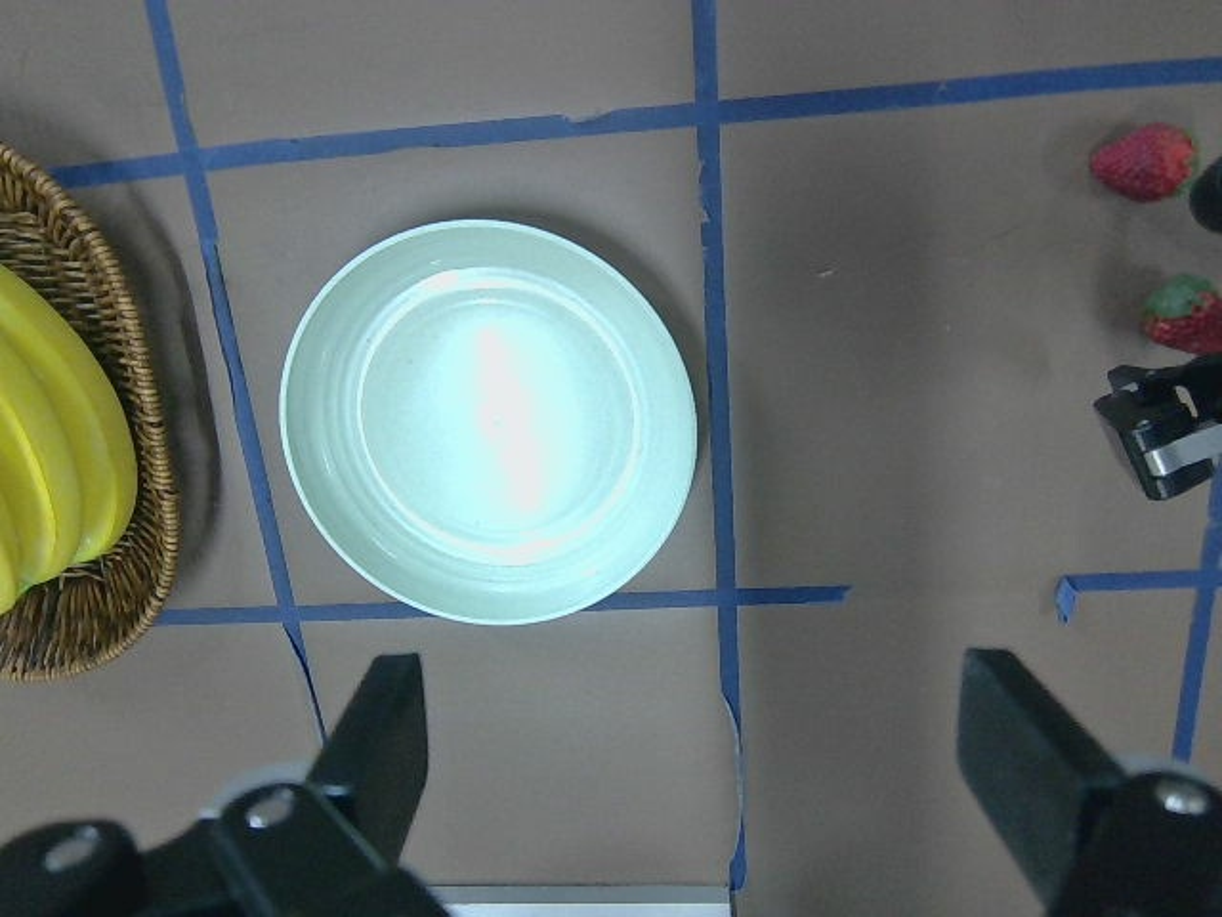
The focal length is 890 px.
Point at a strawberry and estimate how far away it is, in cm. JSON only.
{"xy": [1148, 163], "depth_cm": 36.0}
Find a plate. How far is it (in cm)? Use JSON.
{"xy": [489, 409], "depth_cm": 43.2}
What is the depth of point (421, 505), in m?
0.449
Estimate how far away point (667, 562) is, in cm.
46.0
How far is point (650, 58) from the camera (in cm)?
38.4
